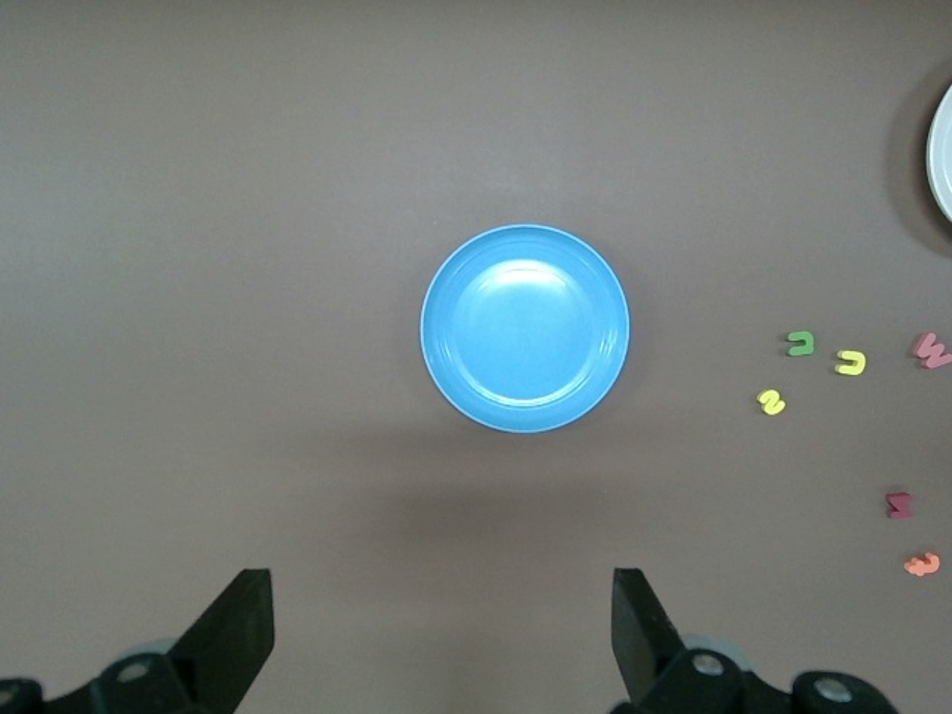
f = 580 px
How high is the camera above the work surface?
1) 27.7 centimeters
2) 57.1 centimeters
2

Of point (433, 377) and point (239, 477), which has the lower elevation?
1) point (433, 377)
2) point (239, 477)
2

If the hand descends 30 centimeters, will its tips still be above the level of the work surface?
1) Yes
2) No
1

